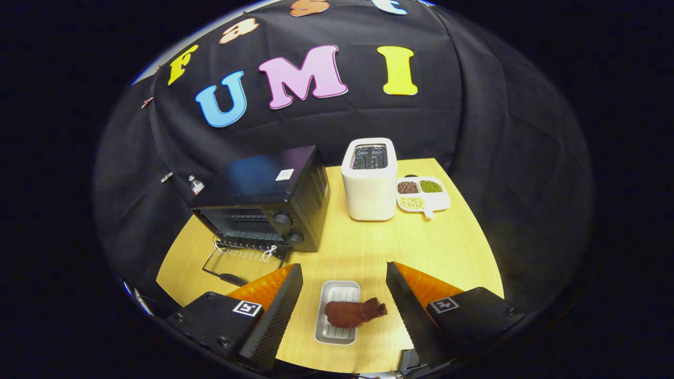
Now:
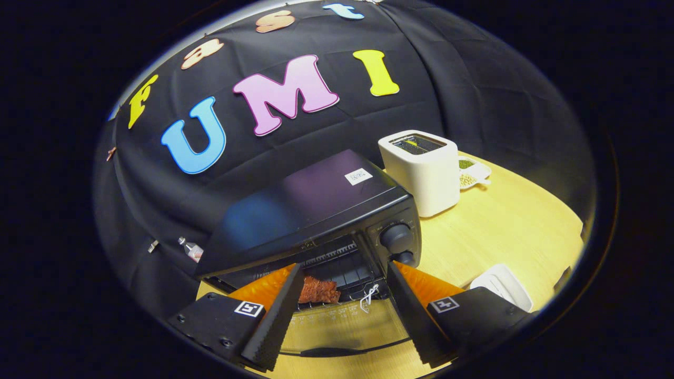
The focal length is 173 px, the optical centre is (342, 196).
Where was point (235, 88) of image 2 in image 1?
[260, 67]
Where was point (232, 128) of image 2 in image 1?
[253, 98]
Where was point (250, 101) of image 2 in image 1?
[270, 79]
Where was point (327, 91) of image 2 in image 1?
[338, 82]
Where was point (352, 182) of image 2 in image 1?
[277, 178]
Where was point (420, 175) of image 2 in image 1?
[351, 185]
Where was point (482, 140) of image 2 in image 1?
[489, 170]
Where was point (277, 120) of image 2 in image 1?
[289, 99]
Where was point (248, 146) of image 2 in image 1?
[263, 114]
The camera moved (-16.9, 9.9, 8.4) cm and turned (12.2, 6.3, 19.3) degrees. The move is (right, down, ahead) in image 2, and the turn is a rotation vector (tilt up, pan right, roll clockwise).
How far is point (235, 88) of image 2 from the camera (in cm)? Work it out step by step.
Match in image 1: (260, 67)
Lens distortion: too large to triangulate
Estimated depth ≈ 44.4 cm
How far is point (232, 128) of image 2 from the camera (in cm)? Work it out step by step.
Match in image 1: (253, 98)
Lens distortion: too large to triangulate
Estimated depth ≈ 52.4 cm
